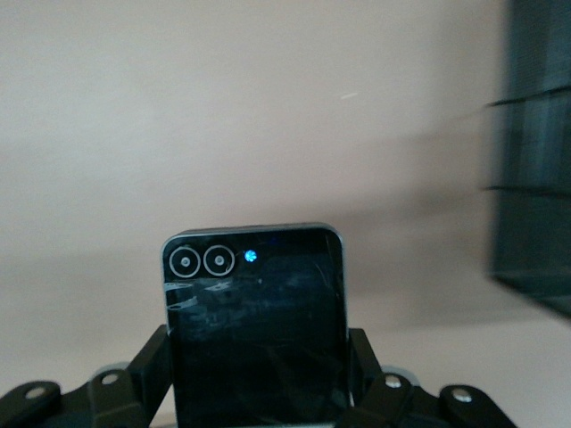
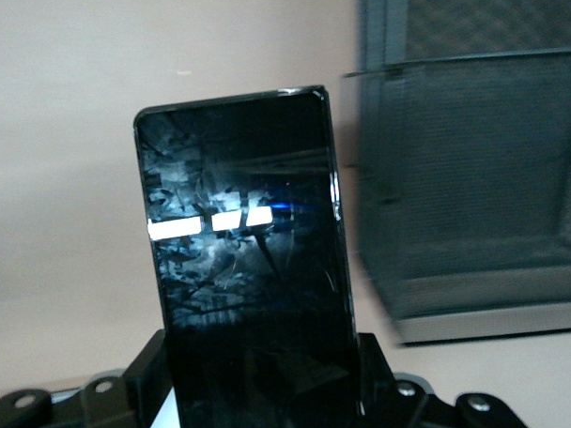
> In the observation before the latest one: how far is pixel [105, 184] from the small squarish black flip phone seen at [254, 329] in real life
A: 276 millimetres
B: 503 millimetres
A
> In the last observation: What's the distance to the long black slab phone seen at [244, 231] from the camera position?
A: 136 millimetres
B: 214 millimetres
A
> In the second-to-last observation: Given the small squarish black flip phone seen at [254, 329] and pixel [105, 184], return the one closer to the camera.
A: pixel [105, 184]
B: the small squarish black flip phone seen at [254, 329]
B
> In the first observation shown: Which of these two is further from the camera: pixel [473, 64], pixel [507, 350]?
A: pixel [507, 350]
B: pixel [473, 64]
A
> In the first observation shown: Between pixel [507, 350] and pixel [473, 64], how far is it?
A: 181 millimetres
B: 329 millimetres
B
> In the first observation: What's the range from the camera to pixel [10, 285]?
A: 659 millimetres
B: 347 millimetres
B
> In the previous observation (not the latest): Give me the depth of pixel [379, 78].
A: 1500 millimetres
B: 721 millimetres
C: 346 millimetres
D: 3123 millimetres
C
